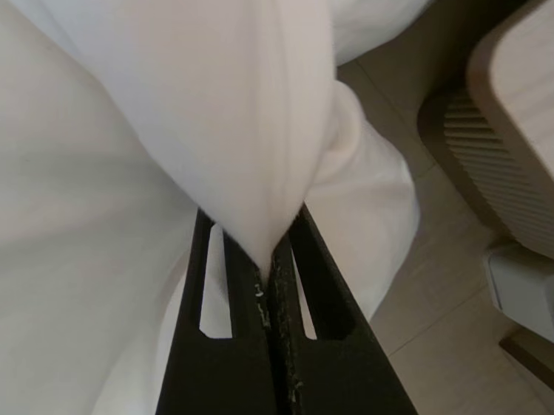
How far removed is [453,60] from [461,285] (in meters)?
0.342

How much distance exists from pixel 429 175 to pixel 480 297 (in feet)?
0.720

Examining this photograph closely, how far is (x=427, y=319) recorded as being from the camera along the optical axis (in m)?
0.790

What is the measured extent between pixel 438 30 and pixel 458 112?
0.176 meters

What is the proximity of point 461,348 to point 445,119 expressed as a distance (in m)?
0.400

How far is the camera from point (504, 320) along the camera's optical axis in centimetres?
81.0

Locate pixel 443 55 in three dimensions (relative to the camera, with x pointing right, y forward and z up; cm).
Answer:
(22.8, 69.6, 21.2)

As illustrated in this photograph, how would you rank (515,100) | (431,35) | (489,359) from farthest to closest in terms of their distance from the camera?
(489,359)
(431,35)
(515,100)

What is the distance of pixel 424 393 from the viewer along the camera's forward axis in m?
0.818

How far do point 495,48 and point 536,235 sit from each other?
0.464m

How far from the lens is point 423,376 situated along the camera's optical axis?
0.811 metres

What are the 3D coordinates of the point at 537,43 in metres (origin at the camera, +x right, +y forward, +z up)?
(0.095, 0.188, 0.060)

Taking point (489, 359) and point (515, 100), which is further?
point (489, 359)

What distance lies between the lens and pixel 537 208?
53.4 centimetres

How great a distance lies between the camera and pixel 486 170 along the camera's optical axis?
0.584 meters

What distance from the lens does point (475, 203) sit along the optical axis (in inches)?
28.19

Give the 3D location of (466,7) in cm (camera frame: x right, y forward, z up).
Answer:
(25.8, 69.3, 27.7)

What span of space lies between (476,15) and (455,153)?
216 mm

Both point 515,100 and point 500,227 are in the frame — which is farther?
point 500,227

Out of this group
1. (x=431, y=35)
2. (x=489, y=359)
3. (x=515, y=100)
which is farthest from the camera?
(x=489, y=359)

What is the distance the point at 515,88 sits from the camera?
191 mm

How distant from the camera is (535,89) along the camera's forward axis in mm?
191
